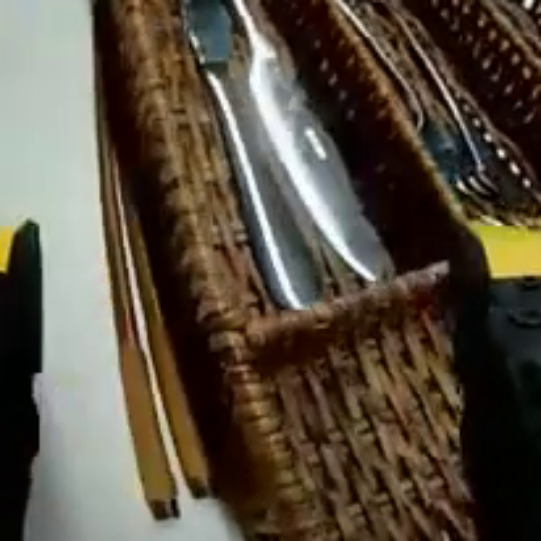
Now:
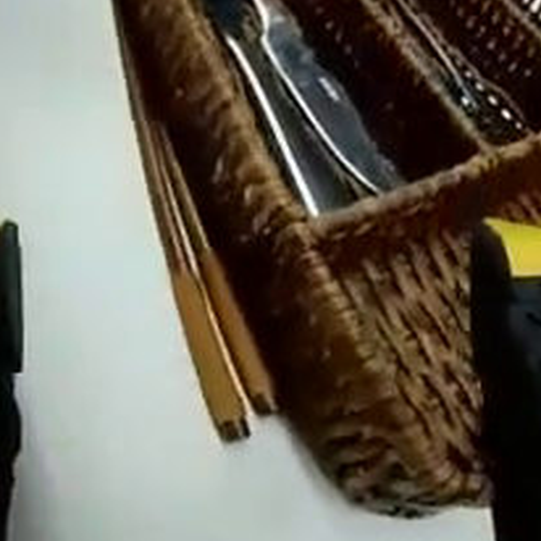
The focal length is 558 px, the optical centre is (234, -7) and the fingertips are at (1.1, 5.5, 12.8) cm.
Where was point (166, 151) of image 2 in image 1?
[128, 205]
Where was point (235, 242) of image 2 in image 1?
[185, 318]
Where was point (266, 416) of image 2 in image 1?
[201, 498]
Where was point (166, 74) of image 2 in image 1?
[135, 119]
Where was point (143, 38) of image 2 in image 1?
[117, 74]
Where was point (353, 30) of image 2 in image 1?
[347, 76]
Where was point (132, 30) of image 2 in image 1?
[108, 64]
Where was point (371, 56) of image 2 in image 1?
[365, 108]
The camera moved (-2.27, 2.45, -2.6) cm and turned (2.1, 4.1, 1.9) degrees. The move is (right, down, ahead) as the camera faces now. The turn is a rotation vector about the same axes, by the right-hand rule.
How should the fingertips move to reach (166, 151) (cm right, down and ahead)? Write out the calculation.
Match in image 1: (128, 205)
Lens distortion: too large to triangulate
Depth ≈ 21.2 cm
Right of the camera ≈ -2.7 cm
Down from the camera ≈ 6.2 cm
Offset = (right, down, depth) - fingertips = (-2.7, 6.2, 21.2) - (1.1, 5.5, 12.8) = (-3.8, 0.7, 8.4) cm
Between the fingers? no
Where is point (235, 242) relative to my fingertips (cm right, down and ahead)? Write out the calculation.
Match in image 1: (185, 318)
Lens distortion: too large to triangulate
Depth ≈ 17.2 cm
Right of the camera ≈ 0.0 cm
Down from the camera ≈ 8.3 cm
Offset = (right, down, depth) - fingertips = (0.0, 8.3, 17.2) - (1.1, 5.5, 12.8) = (-1.1, 2.8, 4.4) cm
Between the fingers? no
